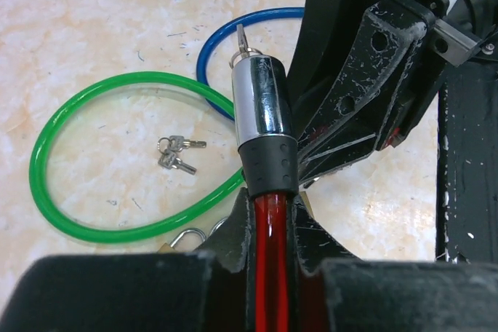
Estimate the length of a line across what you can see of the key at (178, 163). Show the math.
Real size ≈ 4.0 cm
Endpoints: (161, 155), (195, 172)
Size in pixels = √((195 - 161)² + (172 - 155)²) = 38 px
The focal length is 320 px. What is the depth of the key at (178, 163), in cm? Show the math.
Distance = focal length · real size / size in pixels = 320 · 4.0 / 38 = 33.7 cm
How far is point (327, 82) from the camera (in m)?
0.161
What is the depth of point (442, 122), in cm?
34.8
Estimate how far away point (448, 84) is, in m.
0.367
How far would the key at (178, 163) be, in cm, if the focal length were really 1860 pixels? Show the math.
Distance = focal length · real size / size in pixels = 1860 · 4.0 / 38 = 195.8 cm
